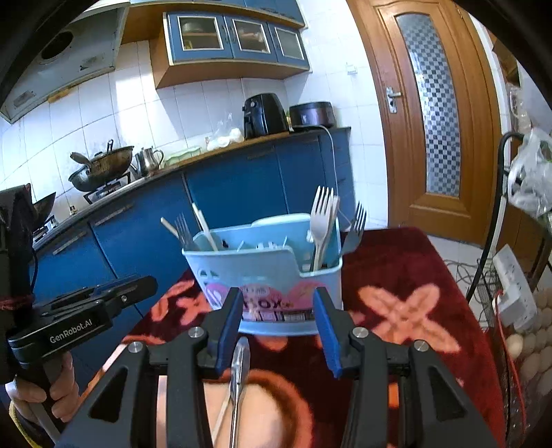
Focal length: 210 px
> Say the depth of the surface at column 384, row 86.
97.6cm
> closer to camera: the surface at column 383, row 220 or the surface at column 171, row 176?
The surface at column 171, row 176
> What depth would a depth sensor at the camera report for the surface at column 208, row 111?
114.3cm
